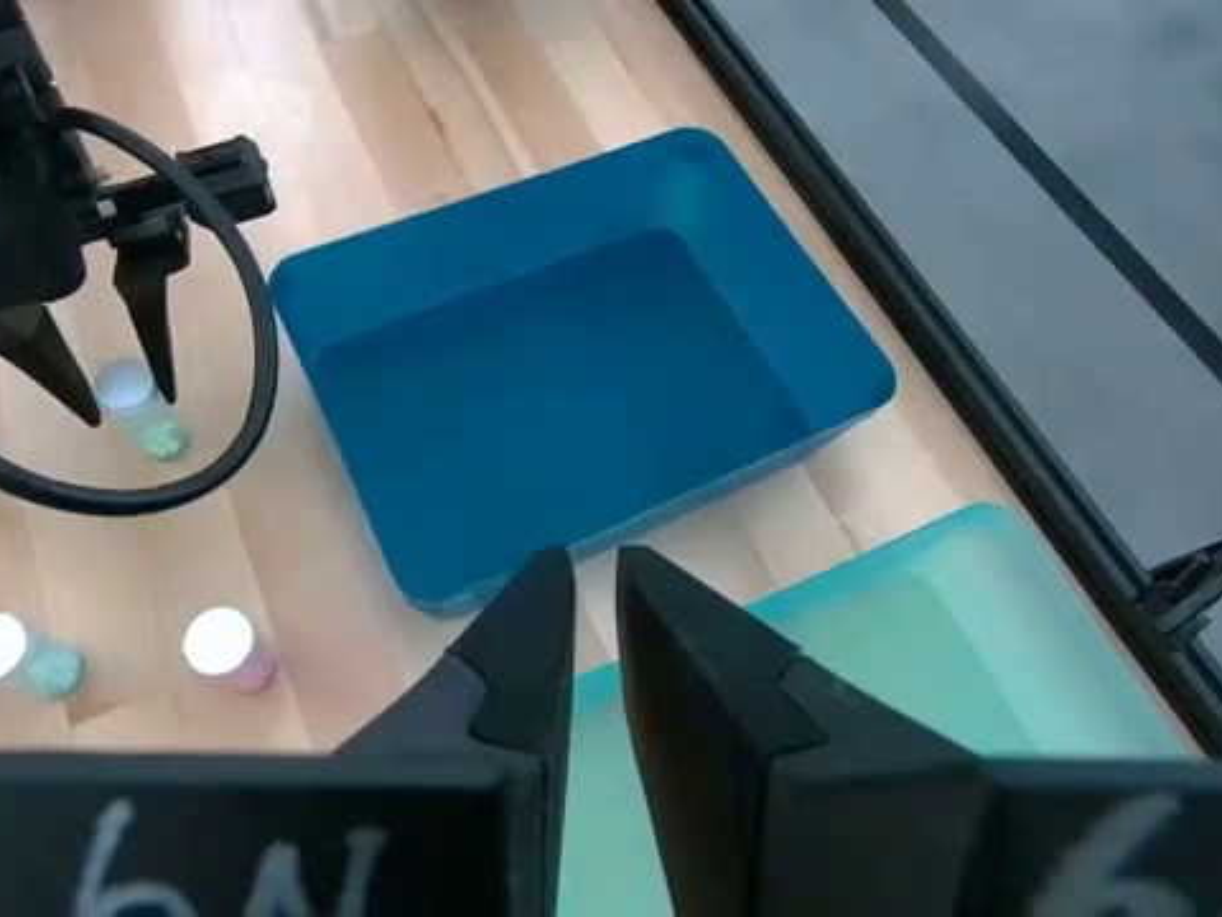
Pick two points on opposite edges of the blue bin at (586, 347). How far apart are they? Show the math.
Actual size ≈ 26.1 cm
Opposite edges: (339, 450), (797, 246)
Size in pixels = √((797 - 339)² + (450 - 246)²) = 501 px
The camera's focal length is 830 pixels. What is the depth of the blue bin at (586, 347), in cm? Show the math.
Depth = focal length · actual size / size in pixels = 830 · 26.1 / 501 = 43.2 cm
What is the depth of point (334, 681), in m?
0.370
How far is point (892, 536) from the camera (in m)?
0.427
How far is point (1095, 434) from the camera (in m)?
1.457
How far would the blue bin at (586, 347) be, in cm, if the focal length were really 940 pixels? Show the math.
Depth = focal length · actual size / size in pixels = 940 · 26.1 / 501 = 49.0 cm
